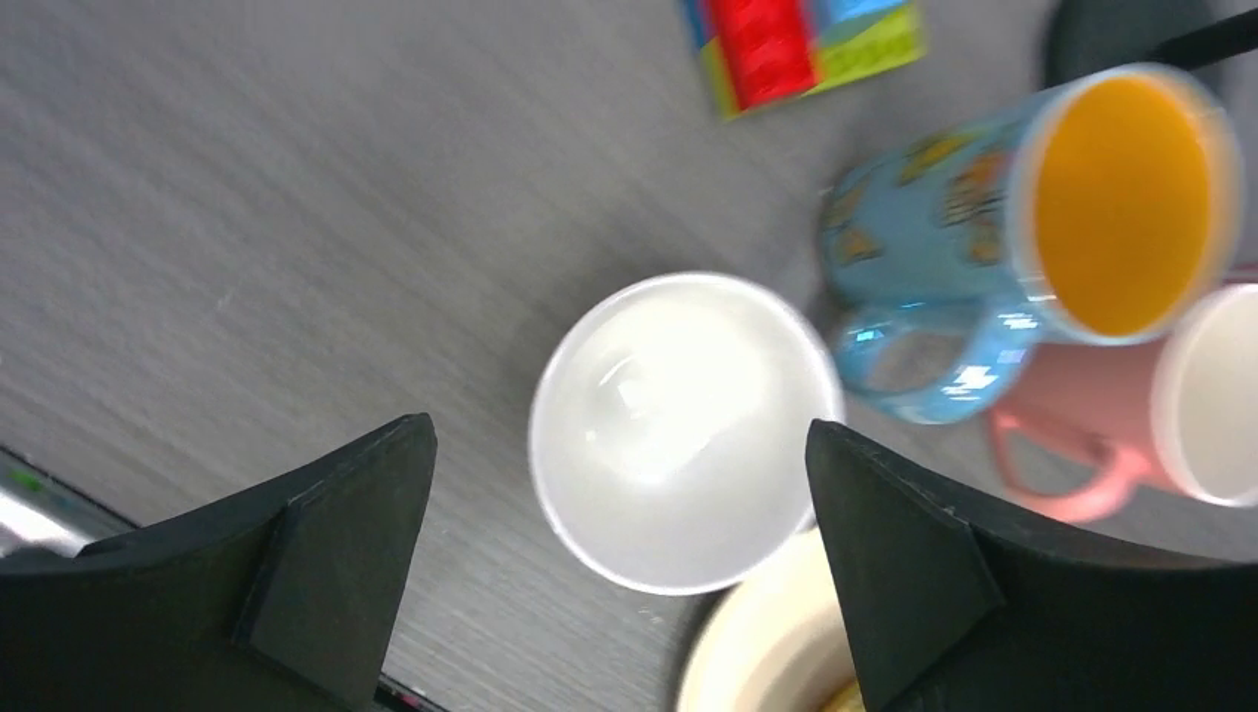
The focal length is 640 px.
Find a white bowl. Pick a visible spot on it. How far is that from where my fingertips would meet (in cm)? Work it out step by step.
Where the fingertips would meet: at (614, 436), depth ≈ 14.9 cm
White bowl: at (687, 386), depth ≈ 28.3 cm
Forward = object depth - fingertip depth = 28.3 - 14.9 = 13.4 cm
Right of the fingertips ≈ 2.9 cm
Down from the fingertips ≈ -0.6 cm
Straight-line distance = sqrt(forward^2 + right^2 + down^2) = sqrt(13.4^2 + 2.9^2 + (-0.6)^2) = 13.7 cm
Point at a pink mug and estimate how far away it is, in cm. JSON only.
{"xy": [1141, 408], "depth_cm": 22.9}
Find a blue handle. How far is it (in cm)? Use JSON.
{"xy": [945, 401], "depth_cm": 21.1}
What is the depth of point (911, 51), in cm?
28.1
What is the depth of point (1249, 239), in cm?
36.2
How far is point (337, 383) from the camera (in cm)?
25.2
